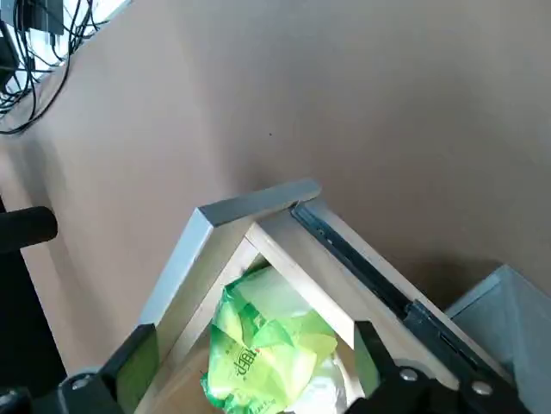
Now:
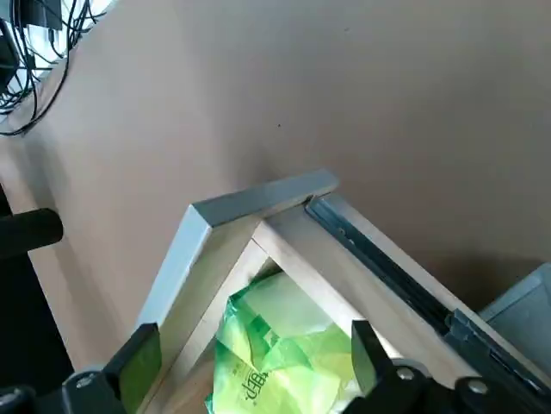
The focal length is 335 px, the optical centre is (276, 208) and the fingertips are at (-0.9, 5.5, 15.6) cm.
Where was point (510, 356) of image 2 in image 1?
[456, 338]
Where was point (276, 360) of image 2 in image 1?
[263, 338]
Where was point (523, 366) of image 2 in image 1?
[467, 346]
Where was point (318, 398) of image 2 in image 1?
[298, 372]
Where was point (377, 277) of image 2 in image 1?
[350, 272]
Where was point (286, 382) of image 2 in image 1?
[271, 359]
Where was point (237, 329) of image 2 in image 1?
[230, 314]
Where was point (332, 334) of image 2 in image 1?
[311, 317]
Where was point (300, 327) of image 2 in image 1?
[284, 311]
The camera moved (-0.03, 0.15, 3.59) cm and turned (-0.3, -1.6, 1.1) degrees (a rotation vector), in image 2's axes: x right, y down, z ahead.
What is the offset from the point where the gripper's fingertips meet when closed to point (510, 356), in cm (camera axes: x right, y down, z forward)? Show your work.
Same point in image 1: (456, 338)
Lens distortion: small
Corrected for the turn = (456, 338) rotated by (0.3, 1.6, -1.1) degrees = (470, 334)
Parallax in x = 470 - 510 = -40 px
Pixels from centre = 470 - 276 = 194 px
Depth = (focal length · move right - pixels from centre · move ahead) / parallax = (335 · (-0.03) - 194 · 3.59) / (-40) = (-10.05 - 696.46) / (-40) = -706.51 / (-40) = 17.7 cm
Right of the camera ≈ 12.5 cm
Down from the camera ≈ 7.9 cm
From the fingertips = (right, down, depth) - fingertips = (12.5, 7.9, 17.7) - (-0.9, 5.5, 15.6) = (13.4, 2.4, 2.1) cm
If I closed now, would that point be between the fingertips? no
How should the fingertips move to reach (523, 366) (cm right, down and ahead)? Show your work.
Same point in image 1: (467, 346)
Lens distortion: small
Corrected for the turn = (467, 346) rotated by (0.3, 1.6, -1.1) degrees = (482, 342)
Parallax in x = 482 - 523 = -41 px
Pixels from centre = 482 - 276 = 206 px
Depth = (focal length · move right - pixels from centre · move ahead) / parallax = (335 · (-0.03) - 206 · 3.59) / (-41) = (-10.05 - 739.54) / (-41) = -749.59 / (-41) = 18.3 cm
Right of the camera = (x - centre x) · depth / focal length = (523 - 276) · 18.3 / 335 = 13.5 cm
Down from the camera = (y - centre y) · depth / focal length = (366 - 208) · 18.3 / 335 = 8.6 cm
From the fingertips = (right, down, depth) - fingertips = (13.5, 8.6, 18.3) - (-0.9, 5.5, 15.6) = (14.4, 3.1, 2.7) cm
If I closed now, would that point be between the fingertips? no
